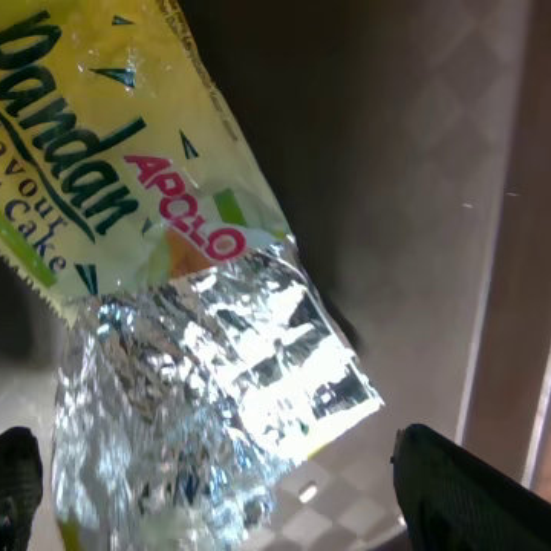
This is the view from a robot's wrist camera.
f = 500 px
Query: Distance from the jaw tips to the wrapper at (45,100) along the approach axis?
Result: 1.9 cm ahead.
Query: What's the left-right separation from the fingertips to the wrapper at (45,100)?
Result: That's 2.8 cm left.
